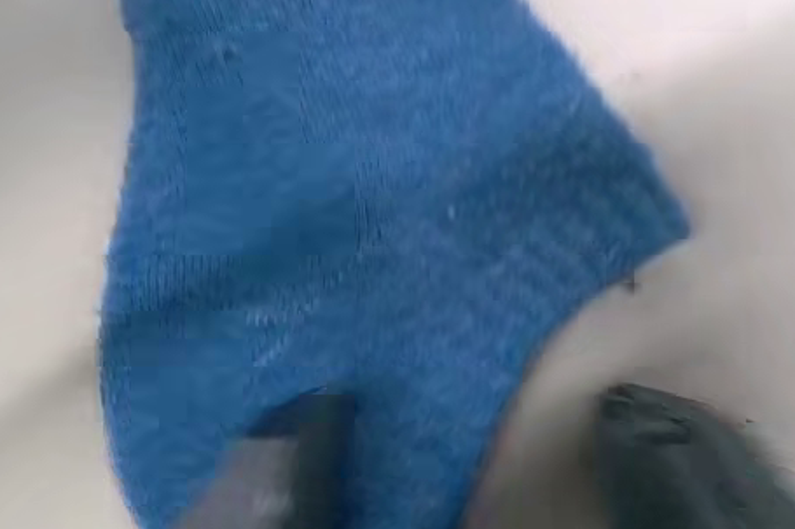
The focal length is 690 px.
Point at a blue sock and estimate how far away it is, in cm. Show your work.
Pixel: (381, 185)
Endpoints: (109, 254), (628, 272)
Span in the image = √((628 − 109)² + (272 − 254)²) = 519 px
Actual span ≈ 8.1 cm
Depth = focal length × actual span / span in the image = 690 × 8.1 / 519 = 10.8 cm
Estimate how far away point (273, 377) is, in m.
0.10
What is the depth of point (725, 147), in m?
0.11
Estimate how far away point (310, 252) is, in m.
0.10
